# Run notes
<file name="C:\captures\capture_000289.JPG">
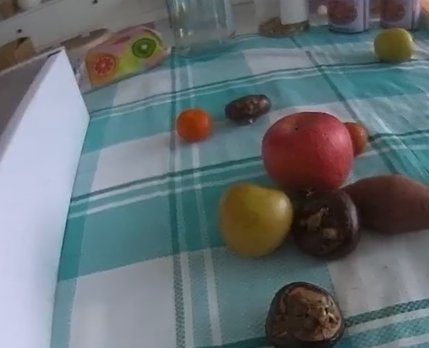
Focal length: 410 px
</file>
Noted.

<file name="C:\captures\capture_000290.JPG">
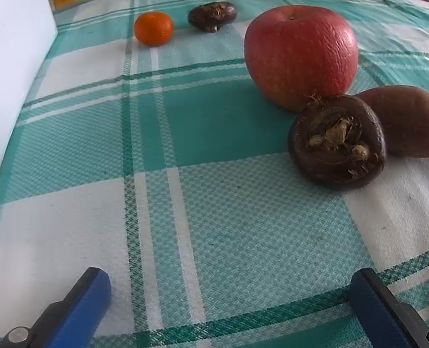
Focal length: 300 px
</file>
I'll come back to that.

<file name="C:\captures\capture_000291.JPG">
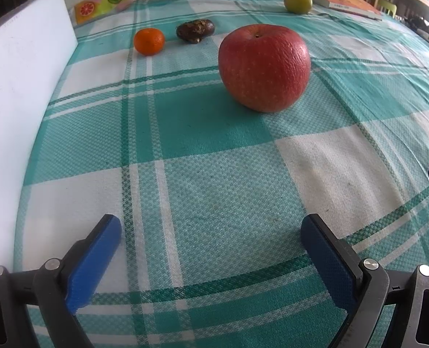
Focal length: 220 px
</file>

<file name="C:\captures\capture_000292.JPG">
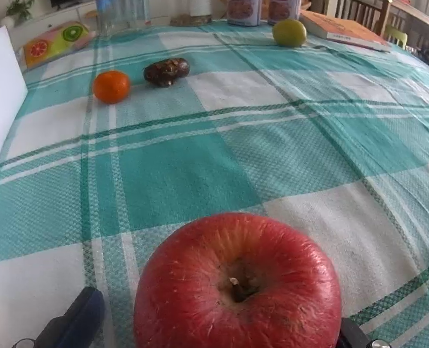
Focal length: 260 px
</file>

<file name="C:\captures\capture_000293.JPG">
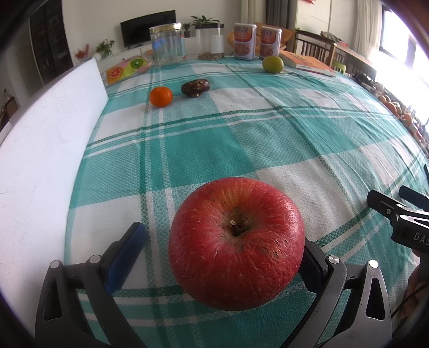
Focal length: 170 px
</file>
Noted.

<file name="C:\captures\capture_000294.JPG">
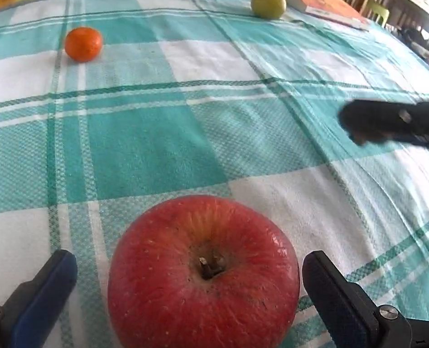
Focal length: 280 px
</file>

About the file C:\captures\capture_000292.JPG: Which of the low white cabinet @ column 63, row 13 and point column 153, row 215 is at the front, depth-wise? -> point column 153, row 215
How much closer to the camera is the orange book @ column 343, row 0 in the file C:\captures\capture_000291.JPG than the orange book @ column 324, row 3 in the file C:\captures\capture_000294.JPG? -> 12.6 cm
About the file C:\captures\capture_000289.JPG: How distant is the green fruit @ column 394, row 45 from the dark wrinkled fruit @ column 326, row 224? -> 32.8 cm
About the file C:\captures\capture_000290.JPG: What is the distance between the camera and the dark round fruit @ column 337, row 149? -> 12.2 cm
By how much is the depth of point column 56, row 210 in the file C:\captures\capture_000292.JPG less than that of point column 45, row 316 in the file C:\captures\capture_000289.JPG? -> 11.3 cm
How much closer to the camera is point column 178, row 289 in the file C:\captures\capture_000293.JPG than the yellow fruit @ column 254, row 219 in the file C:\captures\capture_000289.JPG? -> 15.7 cm
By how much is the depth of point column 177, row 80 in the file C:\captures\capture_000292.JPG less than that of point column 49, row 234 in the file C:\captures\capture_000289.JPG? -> 4.2 cm
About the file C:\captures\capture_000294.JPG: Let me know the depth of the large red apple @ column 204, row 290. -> 7.6 cm
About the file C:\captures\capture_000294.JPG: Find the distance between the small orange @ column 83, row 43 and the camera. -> 19.4 cm
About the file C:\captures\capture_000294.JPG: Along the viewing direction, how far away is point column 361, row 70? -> 33.0 cm
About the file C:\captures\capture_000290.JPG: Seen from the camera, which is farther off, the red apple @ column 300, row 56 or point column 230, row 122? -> point column 230, row 122
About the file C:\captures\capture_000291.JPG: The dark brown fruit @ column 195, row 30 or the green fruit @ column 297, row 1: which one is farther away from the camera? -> the green fruit
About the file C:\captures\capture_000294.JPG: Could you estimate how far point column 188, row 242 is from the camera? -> 8.7 cm
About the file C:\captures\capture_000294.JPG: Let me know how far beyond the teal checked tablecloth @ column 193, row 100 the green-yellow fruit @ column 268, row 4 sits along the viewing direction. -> 13.8 cm
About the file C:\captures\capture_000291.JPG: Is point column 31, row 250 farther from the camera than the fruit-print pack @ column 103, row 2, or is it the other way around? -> the fruit-print pack @ column 103, row 2
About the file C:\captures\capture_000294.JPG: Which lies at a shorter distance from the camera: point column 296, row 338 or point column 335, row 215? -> point column 296, row 338
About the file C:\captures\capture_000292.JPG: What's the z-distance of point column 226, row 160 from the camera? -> 17.0 cm
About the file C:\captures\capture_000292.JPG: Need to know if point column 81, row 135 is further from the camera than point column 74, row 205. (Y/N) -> Y
